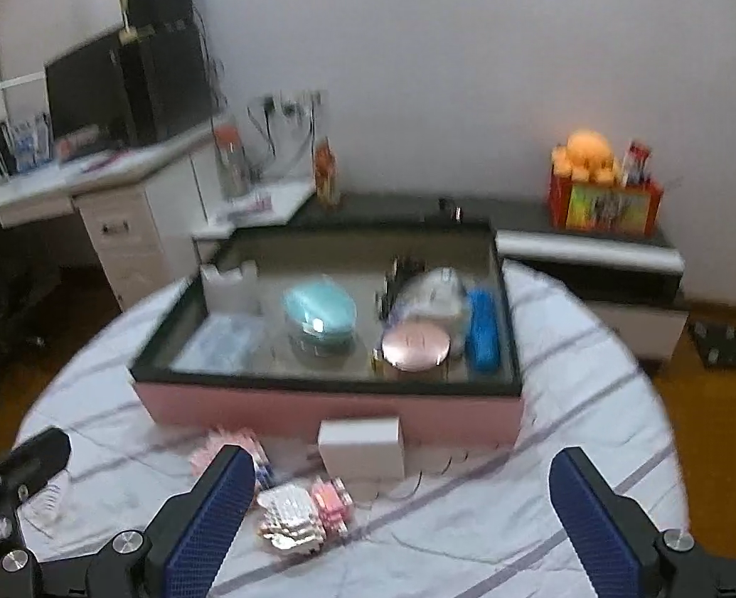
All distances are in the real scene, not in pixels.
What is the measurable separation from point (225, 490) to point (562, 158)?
1.297 meters

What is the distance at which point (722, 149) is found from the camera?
1.076 meters

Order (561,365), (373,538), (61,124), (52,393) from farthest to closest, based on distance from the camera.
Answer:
(61,124) → (52,393) → (561,365) → (373,538)

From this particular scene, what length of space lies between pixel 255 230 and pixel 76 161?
145.8 centimetres

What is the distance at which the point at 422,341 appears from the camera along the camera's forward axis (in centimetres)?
29.1

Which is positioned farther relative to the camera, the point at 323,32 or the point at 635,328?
the point at 323,32

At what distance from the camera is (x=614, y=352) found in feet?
1.097

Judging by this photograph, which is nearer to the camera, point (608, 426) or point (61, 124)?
point (608, 426)

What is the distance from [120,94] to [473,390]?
1392 mm

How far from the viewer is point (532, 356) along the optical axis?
34.1 cm

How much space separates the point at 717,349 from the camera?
1219mm

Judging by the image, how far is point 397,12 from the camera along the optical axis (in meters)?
1.146

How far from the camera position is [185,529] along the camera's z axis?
2.90 inches

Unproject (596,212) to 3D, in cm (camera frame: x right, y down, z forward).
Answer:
(66.1, -26.5, 114.7)

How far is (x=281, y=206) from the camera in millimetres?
1375

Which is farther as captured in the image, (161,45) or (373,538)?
(161,45)

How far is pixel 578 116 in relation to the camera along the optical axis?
119.6 cm

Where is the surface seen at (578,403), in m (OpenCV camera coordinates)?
(0.157, 0.076, 0.294)

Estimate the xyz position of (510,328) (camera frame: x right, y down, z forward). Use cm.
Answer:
(9.9, 2.0, 29.4)

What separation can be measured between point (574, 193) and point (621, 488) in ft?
3.571

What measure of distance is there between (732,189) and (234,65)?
1.818 m

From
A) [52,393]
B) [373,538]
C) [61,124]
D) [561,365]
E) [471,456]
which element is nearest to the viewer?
[373,538]

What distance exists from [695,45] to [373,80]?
1.074m
